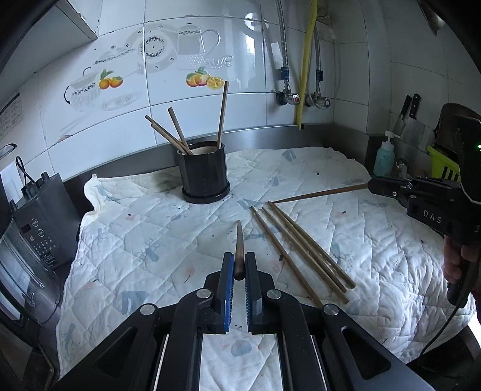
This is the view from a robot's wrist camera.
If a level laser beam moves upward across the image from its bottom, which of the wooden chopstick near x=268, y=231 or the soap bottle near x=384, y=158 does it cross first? the wooden chopstick
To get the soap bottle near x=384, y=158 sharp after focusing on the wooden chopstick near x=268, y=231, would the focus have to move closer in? no
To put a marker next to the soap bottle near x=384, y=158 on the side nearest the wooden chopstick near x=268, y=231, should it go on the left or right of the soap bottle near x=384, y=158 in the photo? left
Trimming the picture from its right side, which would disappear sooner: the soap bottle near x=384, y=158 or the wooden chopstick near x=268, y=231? the soap bottle
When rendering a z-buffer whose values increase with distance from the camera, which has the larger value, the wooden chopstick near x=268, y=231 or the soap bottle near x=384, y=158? the soap bottle
